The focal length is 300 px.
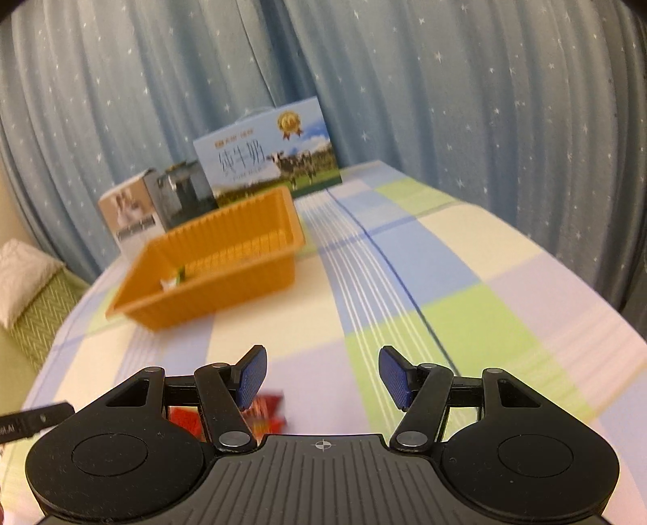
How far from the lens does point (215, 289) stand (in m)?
0.334

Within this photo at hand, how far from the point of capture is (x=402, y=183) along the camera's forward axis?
1.802 ft

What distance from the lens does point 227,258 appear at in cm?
47.9

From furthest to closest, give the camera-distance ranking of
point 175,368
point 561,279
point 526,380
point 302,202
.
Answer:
point 302,202 > point 175,368 > point 561,279 > point 526,380

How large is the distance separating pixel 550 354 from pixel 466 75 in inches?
30.20

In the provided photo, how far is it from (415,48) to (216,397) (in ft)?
2.868

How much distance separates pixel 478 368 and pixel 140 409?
22.0cm

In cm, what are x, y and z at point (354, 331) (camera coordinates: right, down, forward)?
(2.9, 4.9, 27.8)

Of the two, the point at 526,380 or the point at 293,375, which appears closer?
the point at 526,380

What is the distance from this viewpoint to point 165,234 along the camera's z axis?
0.479 metres

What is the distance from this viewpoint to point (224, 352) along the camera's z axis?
30.4cm

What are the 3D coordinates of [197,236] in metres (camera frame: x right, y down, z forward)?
(-0.213, -0.074, 0.482)

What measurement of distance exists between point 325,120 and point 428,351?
688mm

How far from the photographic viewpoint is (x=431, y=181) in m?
0.822

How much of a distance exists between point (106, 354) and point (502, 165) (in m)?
1.082

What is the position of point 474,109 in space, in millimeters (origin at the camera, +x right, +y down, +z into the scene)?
(414, -466, 658)

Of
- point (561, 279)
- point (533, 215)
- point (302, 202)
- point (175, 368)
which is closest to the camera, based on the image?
point (561, 279)

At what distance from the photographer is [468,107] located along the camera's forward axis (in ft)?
2.165

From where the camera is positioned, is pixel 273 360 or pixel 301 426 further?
pixel 273 360

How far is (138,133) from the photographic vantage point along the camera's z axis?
2.645 ft

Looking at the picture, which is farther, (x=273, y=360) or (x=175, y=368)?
(x=175, y=368)

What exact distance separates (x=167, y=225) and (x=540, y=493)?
747 millimetres

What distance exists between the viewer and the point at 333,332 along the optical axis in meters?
0.286
